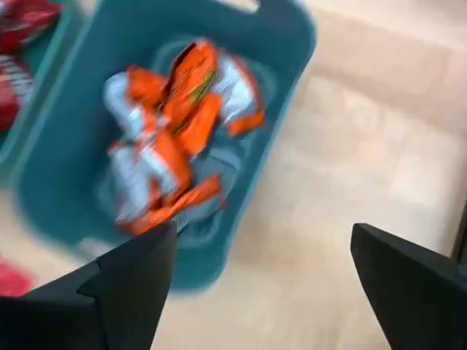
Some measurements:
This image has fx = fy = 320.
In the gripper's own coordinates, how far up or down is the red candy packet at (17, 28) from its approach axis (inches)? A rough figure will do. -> Up 3 inches.
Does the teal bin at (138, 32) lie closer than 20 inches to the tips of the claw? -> Yep.
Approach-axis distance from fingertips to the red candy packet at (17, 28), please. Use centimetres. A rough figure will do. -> 19 centimetres.
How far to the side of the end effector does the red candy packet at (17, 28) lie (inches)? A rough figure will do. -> Left 7 inches.
